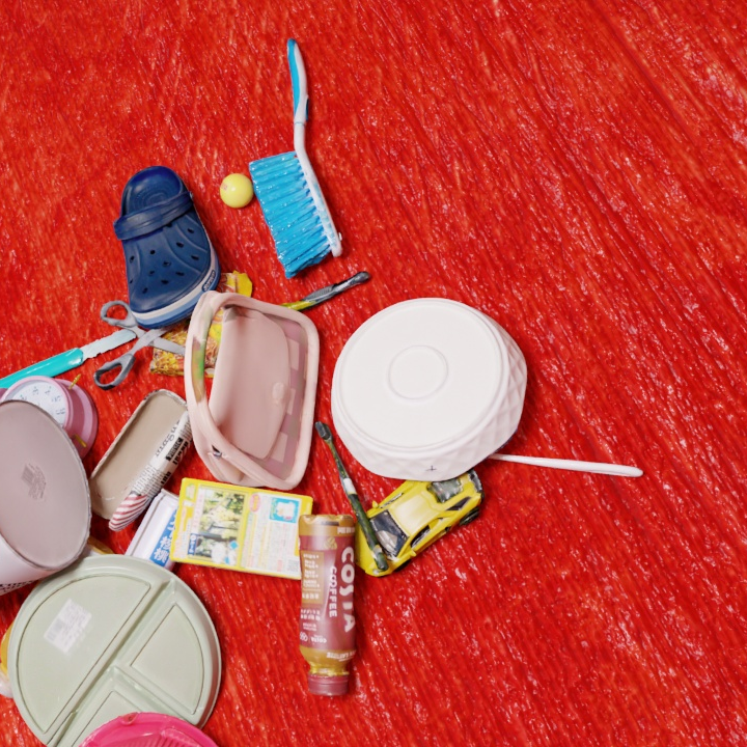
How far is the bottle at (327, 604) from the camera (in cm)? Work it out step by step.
Edge pixels: (327, 514), (328, 696)
Actual size ≈ 18.1 cm
Apparent size = √((328 - 327)² + (696 - 514)²) = 182 px
Focal length ≈ 950 px
Distance from the camera = focal length · actual size / apparent size = 950 · 18.1 / 182 = 94.5 cm
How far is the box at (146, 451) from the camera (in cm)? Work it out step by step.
Edge pixels: (184, 400), (101, 517)
Actual size ≈ 15.9 cm
Apparent size = √((184 - 101)² + (517 - 400)²) = 143 px
Distance from the camera = focal length · actual size / apparent size = 950 · 15.9 / 143 = 105.6 cm
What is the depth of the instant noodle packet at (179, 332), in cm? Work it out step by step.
Edge pixels: (228, 272), (175, 376)
Actual size ≈ 13.5 cm
Apparent size = √((228 - 175)² + (376 - 272)²) = 117 px
Distance from the camera = focal length · actual size / apparent size = 950 · 13.5 / 117 = 109.6 cm
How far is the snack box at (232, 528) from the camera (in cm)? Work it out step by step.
Edge pixels: (175, 519), (297, 537)
Actual size ≈ 13.0 cm
Apparent size = √((297 - 175)² + (537 - 519)²) = 123 px
Distance from the camera = focal length · actual size / apparent size = 950 · 13.0 / 123 = 100.4 cm
